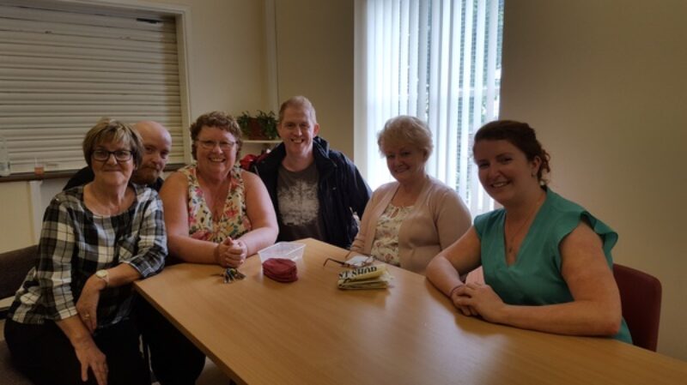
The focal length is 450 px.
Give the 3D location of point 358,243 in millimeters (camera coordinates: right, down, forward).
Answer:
(69, 237, 2082)

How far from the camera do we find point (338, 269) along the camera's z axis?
1.72 metres

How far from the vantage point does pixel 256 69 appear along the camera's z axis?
4438 mm

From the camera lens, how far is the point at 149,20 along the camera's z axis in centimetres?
395

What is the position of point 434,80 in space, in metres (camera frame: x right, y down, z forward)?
(0.60, -0.75, 3.01)

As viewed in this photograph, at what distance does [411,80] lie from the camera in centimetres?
319

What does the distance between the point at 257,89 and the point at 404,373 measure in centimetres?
389

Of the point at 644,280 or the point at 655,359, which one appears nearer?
the point at 655,359

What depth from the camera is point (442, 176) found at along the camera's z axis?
300cm

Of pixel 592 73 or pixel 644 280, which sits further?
pixel 592 73

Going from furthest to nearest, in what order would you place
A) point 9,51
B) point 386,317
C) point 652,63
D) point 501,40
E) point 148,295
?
point 9,51 > point 501,40 > point 652,63 > point 148,295 > point 386,317

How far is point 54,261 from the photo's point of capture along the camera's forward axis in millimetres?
1494

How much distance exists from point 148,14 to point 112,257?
303cm

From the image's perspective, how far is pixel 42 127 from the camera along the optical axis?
356cm

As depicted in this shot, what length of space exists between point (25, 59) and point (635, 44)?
3.97 m

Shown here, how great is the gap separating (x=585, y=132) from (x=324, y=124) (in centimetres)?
224

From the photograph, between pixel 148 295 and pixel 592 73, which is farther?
pixel 592 73

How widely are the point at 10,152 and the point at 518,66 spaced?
3615 millimetres

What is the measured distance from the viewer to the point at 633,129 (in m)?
1.97

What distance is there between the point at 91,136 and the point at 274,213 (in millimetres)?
809

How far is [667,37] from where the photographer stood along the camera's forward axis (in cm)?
182

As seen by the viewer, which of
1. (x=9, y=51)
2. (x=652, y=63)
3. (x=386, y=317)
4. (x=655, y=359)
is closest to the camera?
(x=655, y=359)

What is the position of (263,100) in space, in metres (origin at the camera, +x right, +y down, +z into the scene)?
(-0.80, -0.91, 4.50)
